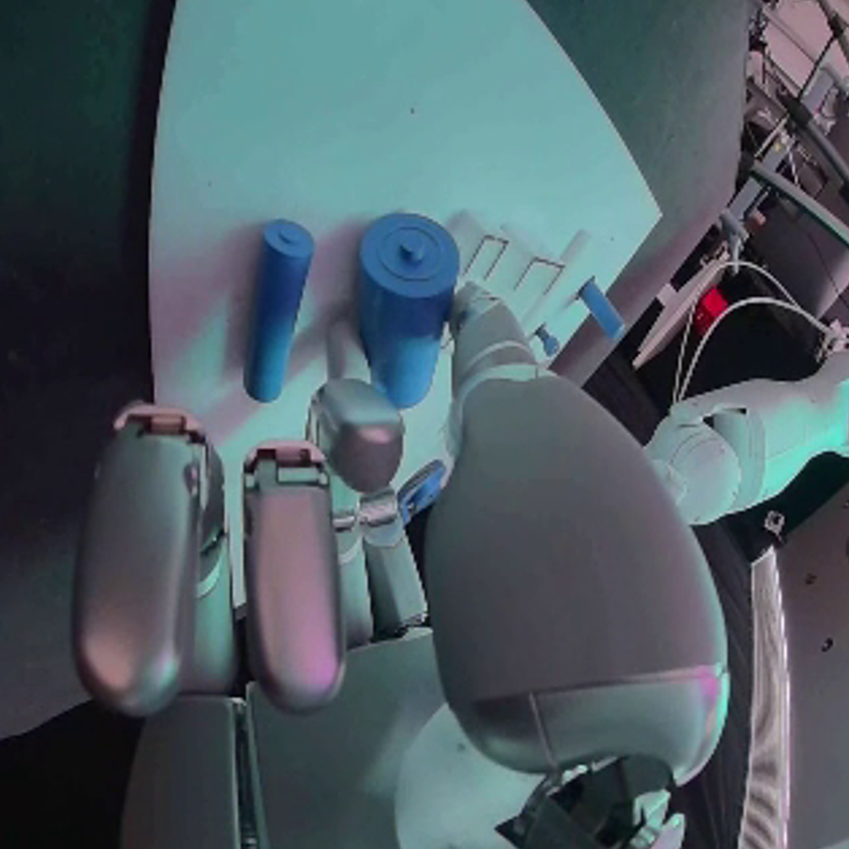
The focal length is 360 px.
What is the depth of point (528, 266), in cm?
16.1
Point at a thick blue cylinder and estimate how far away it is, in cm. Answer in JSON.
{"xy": [412, 298], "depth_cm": 11.1}
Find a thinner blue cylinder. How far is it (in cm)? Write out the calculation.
Location: (277, 304)
Opposite edges: (263, 402), (291, 223)
Apparent size = √((291 - 263)² + (402 - 223)²) = 181 px
Real size ≈ 5.0 cm
Distance = focal length · real size / apparent size = 360 · 5.0 / 181 = 9.9 cm
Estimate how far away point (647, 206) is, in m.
0.257
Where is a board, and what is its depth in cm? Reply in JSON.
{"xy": [333, 22], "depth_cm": 6.2}
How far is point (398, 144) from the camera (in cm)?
9.7
